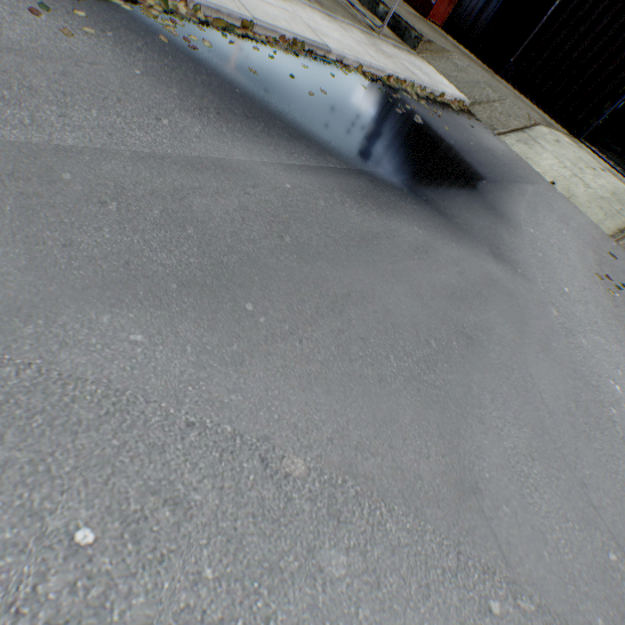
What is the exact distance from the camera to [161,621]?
158 cm

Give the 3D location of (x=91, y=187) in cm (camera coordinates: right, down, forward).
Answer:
(-167, -95, 271)

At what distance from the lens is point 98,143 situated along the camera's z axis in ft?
9.91

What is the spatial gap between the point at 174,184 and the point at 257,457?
238cm

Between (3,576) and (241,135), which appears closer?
(3,576)

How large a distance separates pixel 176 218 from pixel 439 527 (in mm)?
2914

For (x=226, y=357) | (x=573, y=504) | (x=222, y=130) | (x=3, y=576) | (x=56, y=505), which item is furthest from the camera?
(x=222, y=130)

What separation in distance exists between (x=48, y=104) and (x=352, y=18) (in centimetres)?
1143

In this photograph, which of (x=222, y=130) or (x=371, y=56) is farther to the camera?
(x=371, y=56)

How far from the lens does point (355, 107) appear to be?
21.7ft

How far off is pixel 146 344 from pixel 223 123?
305 centimetres

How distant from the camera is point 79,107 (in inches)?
125

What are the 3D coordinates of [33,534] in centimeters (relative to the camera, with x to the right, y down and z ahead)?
(-115, 91, 154)

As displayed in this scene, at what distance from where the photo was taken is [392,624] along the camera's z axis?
77.7 inches

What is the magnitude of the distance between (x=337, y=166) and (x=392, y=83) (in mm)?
5861

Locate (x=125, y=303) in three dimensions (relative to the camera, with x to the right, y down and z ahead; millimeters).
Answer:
(-1187, -62, 2302)

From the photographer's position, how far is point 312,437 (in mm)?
2373

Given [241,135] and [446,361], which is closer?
[446,361]

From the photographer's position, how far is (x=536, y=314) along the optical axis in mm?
4908

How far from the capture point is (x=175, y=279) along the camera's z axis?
2.58 m

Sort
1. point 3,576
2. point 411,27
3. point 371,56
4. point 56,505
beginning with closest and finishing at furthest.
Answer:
point 3,576 → point 56,505 → point 371,56 → point 411,27

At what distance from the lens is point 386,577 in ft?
6.87

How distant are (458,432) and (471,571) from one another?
3.04 feet
